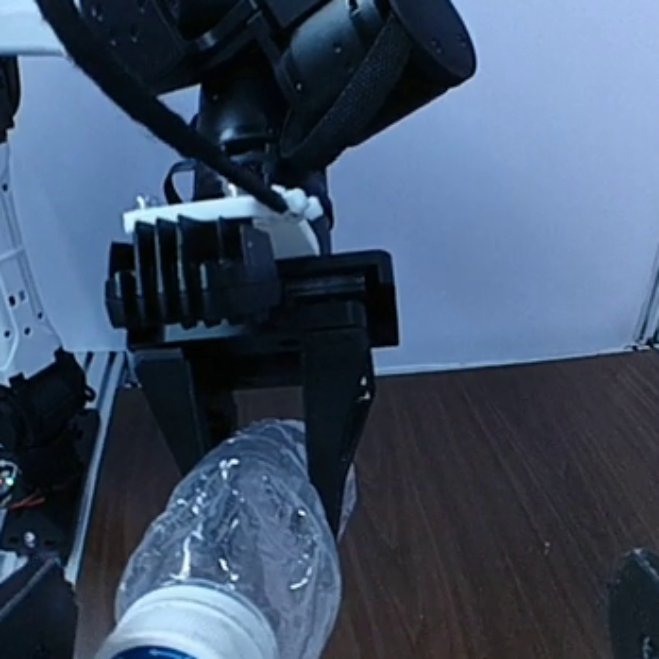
How far do I shift left or right to line up with the white cap at (187, 652)?
A: left by 2.5 cm
B: right by 2.5 cm
A: left by 2.5 cm
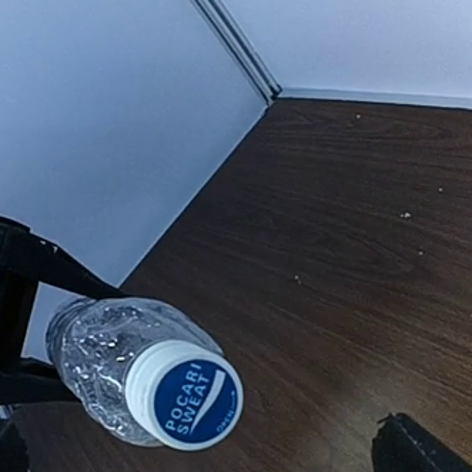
How far do I shift left or right to line up with the white cap at (184, 392)?
Left by 0.4 cm.
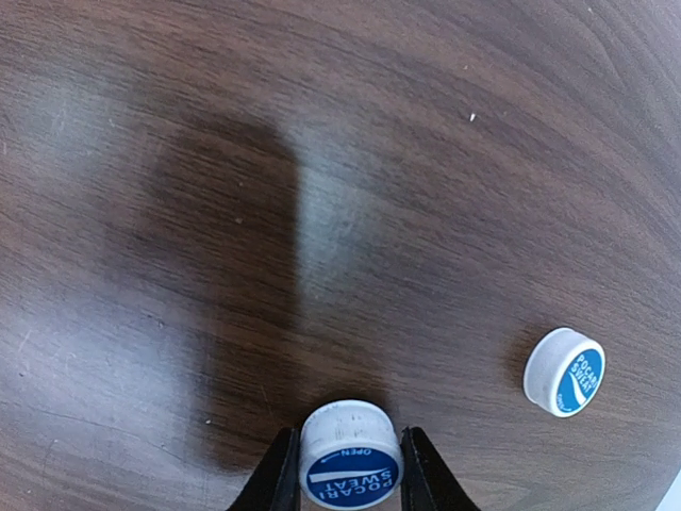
How far do I shift left or right to line up with the white cap at (566, 364)?
A: right by 7.0 cm
B: left by 7.0 cm
A: right by 7.0 cm
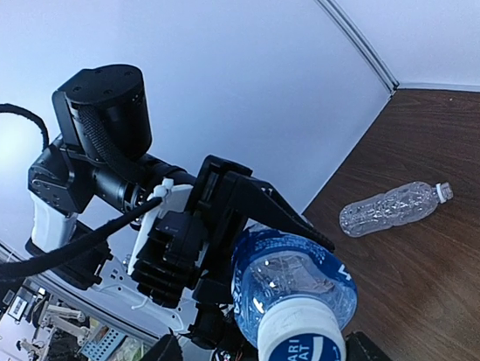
How far do I shift left or right to line up with the white cap at (301, 343)?
Right by 1.2 cm.
